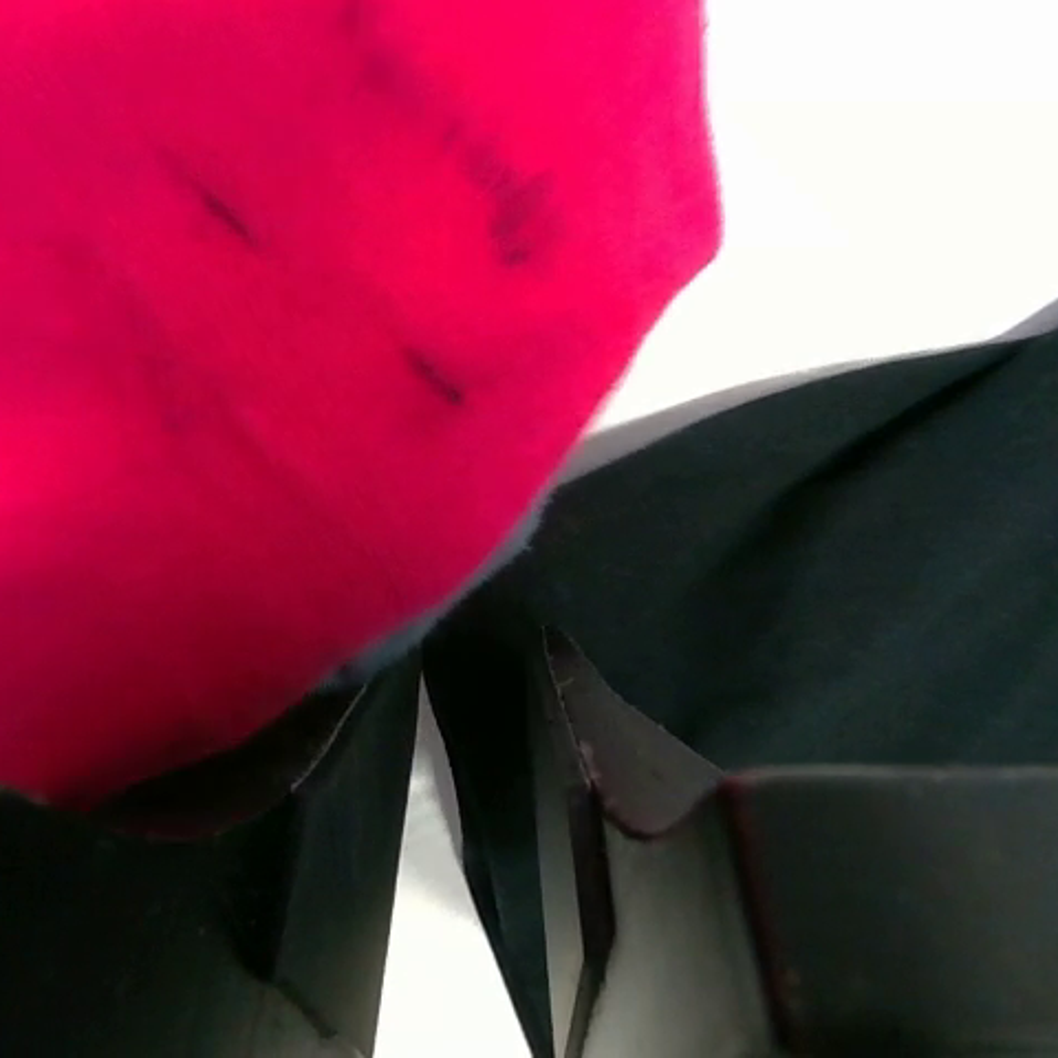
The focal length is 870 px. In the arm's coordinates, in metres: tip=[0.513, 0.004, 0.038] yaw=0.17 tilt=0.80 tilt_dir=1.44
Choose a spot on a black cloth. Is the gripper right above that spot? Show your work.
Black cloth: at (926, 560)
Going straight down, the gripper lands at: (468, 637)
Error right in the picture ≈ 0.094 m
Error up in the picture ≈ 0.011 m
Picture right, in the arm's axes = (cos(yaw), sin(yaw)) = (cos(0.17), sin(0.17)) = (0.986, 0.169)
Picture up, in the arm's axes = (-sin(yaw), cos(yaw)) = (-0.169, 0.986)
Move = error right * picture right + error up * picture up = 0.094 * (0.986, 0.169) + 0.011 * (-0.169, 0.986) = (0.091, 0.027) m
New position = tip + move = (0.513, 0.004) + (0.091, 0.027) = (0.604, 0.031) m
Distance to move = sqrt(0.091^2 + 0.027^2) = 0.095 m
Lined up (within 0.02 m)? 0.095 >= 0.02, so no
